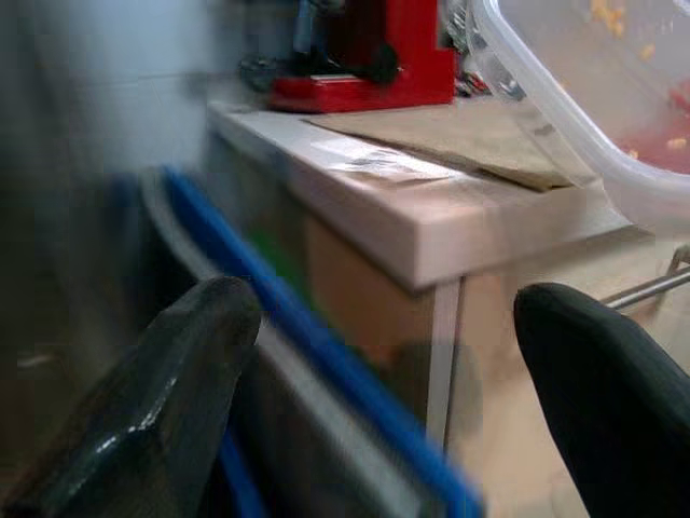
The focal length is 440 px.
Query: I'm trying to tell which is farther from the camera, the spot at <160, 348> or the spot at <461, 287>.
Result: the spot at <461, 287>
Query: What's the z-distance of the spot at <555, 173> from the camera? Report lengths in inches. A rough figure will do.
Result: 10 in
Query: Report the depth value at the spot at <396, 95>. Report lengths in inches. A rough figure will do.
Result: 21 in
Query: What depth does the camera see the spot at <236, 294> at? Report lengths in inches. A rough figure will do.
Result: 4 in
Query: how far away is the spot at <236, 294> from the spot at <160, 348>
Report lengths in inches. A rough figure will do.
Result: 1 in
Query: If I'm looking through this camera, how far away is the spot at <270, 346>? Report lengths in inches. A rough figure will do.
Result: 10 in
Query: How far would I have to move to get from the spot at <461, 287> to the spot at <396, 95> in a straight line? Report lengths in inches. A rough figure will do.
Result: 15 in
